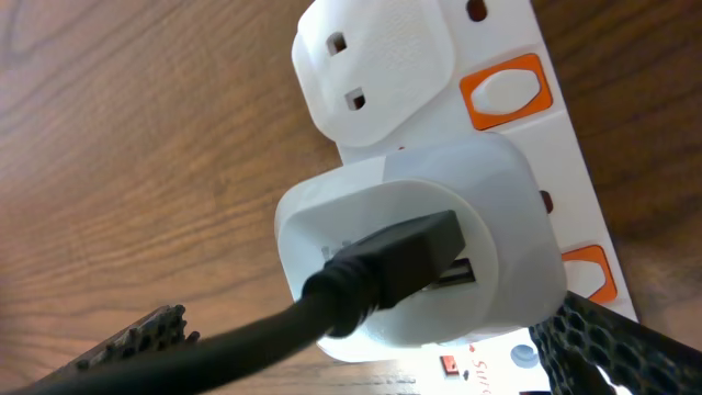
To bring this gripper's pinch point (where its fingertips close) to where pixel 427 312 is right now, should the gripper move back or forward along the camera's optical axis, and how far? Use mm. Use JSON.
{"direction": "back", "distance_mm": 17}

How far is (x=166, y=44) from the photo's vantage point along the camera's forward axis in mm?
181

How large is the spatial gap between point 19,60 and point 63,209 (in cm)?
10.6

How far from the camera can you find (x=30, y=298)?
0.290 metres

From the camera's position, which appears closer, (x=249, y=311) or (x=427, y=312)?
(x=427, y=312)

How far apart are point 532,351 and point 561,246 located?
2.9 cm

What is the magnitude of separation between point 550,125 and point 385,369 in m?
0.116

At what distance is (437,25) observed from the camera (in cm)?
9.5

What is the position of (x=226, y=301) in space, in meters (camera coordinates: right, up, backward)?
(-0.065, -0.056, -0.189)

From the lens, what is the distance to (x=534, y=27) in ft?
0.308

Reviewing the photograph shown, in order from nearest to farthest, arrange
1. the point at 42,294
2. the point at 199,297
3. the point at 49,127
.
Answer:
the point at 199,297
the point at 49,127
the point at 42,294

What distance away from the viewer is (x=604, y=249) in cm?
9.6

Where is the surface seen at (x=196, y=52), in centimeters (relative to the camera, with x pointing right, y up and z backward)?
(-7.4, 7.0, -17.3)

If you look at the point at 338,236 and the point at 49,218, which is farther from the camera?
the point at 49,218

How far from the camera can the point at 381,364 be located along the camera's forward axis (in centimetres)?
15.3

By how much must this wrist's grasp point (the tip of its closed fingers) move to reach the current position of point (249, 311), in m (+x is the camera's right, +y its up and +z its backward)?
(-0.050, -0.024, -0.088)

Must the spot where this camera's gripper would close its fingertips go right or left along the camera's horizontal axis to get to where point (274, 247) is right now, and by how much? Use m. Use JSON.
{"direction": "left", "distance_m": 0.035}

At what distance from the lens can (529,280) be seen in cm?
7.0

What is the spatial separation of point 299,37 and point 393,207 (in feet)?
0.227

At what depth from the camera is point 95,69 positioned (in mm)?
209

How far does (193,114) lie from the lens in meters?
0.180

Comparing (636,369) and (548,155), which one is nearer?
(636,369)

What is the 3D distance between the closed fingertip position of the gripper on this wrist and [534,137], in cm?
7.1

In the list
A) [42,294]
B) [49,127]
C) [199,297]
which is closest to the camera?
[199,297]

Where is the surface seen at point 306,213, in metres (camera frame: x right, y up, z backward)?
(-0.010, -0.004, -0.088)

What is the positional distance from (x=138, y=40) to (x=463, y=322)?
210 millimetres
